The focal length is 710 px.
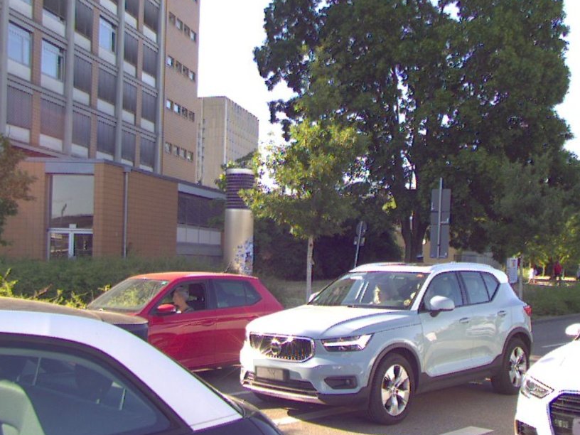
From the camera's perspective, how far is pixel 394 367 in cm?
712

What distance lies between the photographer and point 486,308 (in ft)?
28.1

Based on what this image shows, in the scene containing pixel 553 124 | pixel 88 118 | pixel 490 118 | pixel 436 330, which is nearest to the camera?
pixel 436 330

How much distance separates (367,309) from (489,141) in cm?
3113

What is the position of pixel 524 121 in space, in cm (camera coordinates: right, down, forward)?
(1110, -436, 3486)

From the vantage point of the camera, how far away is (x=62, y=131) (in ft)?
149

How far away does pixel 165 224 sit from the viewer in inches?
1246

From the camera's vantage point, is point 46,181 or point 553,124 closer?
point 46,181

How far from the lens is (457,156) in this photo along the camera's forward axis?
105 ft

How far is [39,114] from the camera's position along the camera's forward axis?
42.8m

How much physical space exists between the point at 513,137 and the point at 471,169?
2.85 meters

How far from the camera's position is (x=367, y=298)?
7883 mm

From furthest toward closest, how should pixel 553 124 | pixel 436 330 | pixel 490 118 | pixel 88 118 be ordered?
pixel 88 118
pixel 553 124
pixel 490 118
pixel 436 330

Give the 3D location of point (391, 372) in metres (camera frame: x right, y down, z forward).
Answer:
(1.00, 1.47, 6.99)

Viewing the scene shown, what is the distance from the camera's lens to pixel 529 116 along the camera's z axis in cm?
3416

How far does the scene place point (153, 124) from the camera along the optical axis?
5862 cm

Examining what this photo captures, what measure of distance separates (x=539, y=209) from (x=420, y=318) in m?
18.5

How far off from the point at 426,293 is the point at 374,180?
2834 cm

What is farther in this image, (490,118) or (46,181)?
(490,118)

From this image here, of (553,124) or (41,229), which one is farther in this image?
(553,124)

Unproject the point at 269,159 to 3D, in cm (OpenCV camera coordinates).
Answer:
(-46, -122, 1562)

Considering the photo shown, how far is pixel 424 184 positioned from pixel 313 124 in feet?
63.5

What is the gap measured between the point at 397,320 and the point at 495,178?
88.6 feet
